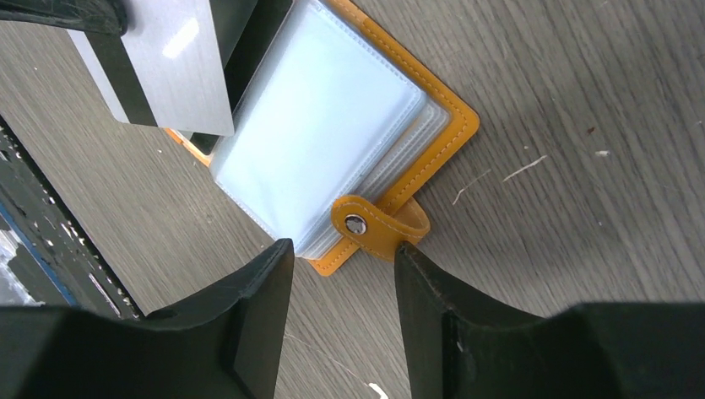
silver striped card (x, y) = (156, 65)
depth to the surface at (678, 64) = 11.1 centimeters
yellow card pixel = yellow card not found
